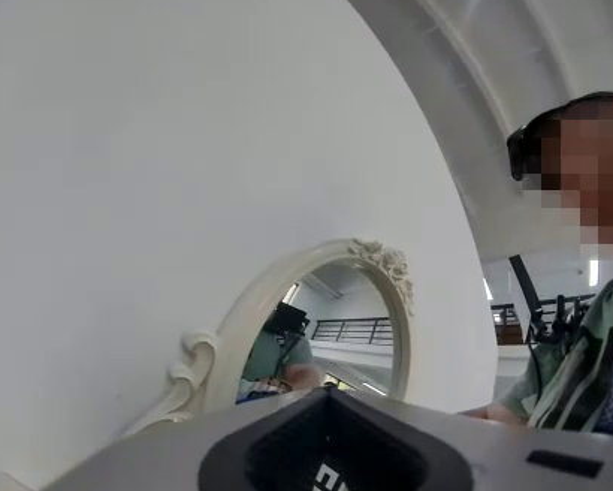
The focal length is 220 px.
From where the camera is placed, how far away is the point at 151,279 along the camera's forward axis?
1.034 ft

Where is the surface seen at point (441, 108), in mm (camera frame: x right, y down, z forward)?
(2645, -2875, 3855)

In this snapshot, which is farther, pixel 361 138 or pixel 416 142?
pixel 416 142

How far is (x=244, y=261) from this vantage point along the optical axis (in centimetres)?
40.5

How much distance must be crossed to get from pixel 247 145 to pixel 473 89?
17.170 ft

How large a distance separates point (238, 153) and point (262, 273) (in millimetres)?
253

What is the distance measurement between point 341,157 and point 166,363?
2.136ft

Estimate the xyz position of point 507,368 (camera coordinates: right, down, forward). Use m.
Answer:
(3.239, 1.903, 2.477)

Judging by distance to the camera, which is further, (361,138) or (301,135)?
(361,138)

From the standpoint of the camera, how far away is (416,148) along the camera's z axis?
1105 millimetres

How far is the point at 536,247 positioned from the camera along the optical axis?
3.839 m

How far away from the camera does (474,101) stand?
3.445 meters

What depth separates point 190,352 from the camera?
30.8cm

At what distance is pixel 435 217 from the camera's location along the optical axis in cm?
100.2

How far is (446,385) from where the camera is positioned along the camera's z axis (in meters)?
0.688

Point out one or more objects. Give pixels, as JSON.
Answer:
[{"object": "mirror", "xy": [341, 330]}]

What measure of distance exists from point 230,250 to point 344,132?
21.75 inches
